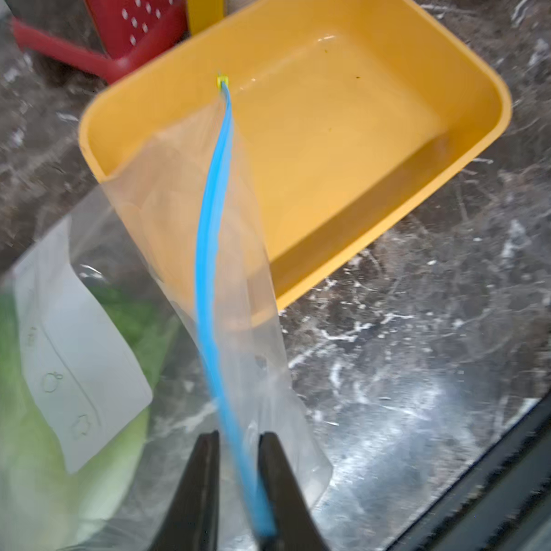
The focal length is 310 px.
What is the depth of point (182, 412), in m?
0.278
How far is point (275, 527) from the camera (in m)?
0.062
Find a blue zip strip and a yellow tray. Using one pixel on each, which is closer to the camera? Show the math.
Blue zip strip: pixel (253, 485), depth: about 7.5 cm
Yellow tray: pixel (369, 104), depth: about 36.6 cm
Comparison: 7.5 < 36.6
Closer: blue zip strip
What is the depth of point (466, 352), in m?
0.289
